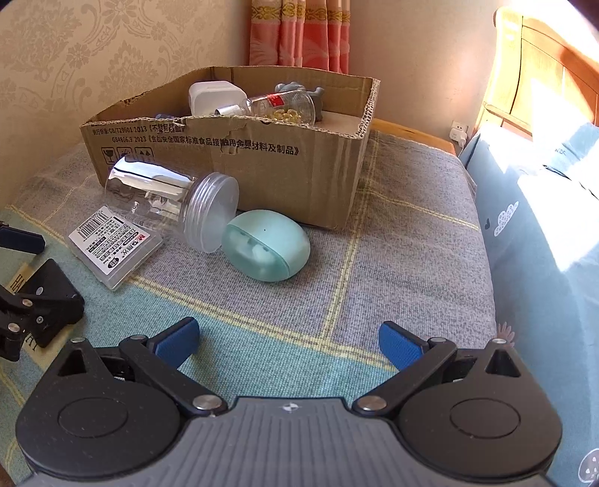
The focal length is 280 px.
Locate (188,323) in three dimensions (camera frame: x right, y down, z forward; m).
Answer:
(-0.046, 0.031, 0.121)

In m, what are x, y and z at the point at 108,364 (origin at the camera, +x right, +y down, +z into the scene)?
(-0.059, 0.035, 0.073)

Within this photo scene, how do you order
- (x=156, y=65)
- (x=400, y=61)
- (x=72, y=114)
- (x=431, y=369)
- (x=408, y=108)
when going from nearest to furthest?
1. (x=431, y=369)
2. (x=72, y=114)
3. (x=156, y=65)
4. (x=400, y=61)
5. (x=408, y=108)

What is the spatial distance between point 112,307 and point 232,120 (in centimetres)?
14.1

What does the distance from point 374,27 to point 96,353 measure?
1422 mm

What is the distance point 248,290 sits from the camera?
0.559 feet

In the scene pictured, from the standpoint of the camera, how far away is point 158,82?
1.505 feet

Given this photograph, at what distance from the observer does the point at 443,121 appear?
111.4 cm

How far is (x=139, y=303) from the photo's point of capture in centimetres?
15.9

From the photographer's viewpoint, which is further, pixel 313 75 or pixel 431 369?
pixel 313 75

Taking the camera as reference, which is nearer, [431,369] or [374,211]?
[431,369]

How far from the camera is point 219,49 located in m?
0.593

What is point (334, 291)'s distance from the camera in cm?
17.1

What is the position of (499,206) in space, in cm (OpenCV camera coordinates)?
(64.6, -15.4, 66.9)

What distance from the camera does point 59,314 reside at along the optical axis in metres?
0.133

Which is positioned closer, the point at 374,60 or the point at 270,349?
the point at 270,349

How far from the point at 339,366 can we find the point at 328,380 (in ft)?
0.033

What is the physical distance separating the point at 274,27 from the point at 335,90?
54.4cm

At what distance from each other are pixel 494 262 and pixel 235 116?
785 mm

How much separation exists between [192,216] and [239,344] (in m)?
0.078

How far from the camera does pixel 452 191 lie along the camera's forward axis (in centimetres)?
26.0

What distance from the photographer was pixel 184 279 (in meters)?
0.173

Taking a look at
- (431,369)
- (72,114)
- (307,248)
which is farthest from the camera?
(72,114)
